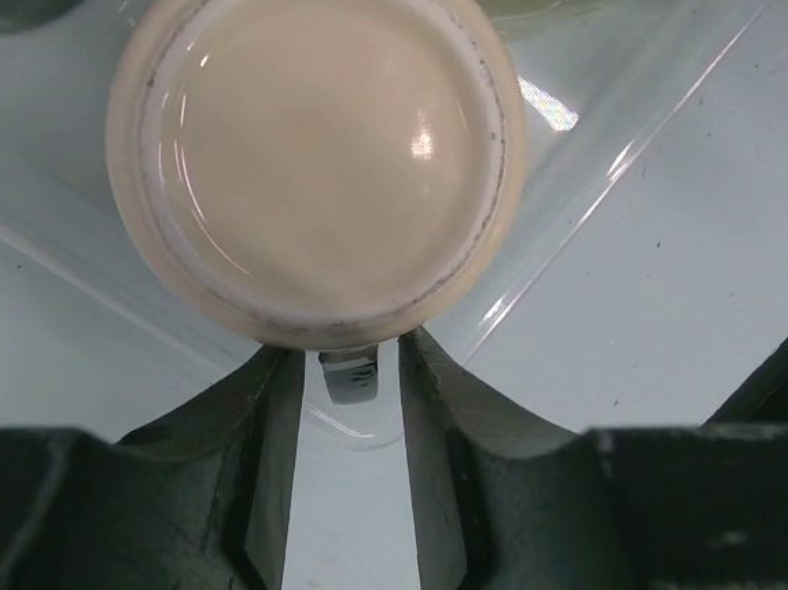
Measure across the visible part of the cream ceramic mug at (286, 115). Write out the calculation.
Physical size: about 8.1 cm
Endpoints: (143, 20), (493, 253)
Size in pixels = sqrt((493 - 143)^2 + (253 - 20)^2) = 420 px
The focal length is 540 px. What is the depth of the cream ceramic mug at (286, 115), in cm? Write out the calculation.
Distance = focal length * physical size / size in pixels = 540 * 8.1 / 420 = 10.4 cm
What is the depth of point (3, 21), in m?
0.158
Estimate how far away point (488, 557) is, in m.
0.066
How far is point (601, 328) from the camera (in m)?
0.220
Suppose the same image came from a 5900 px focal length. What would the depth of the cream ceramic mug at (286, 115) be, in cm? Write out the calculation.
Distance = focal length * physical size / size in pixels = 5900 * 8.1 / 420 = 113.8 cm
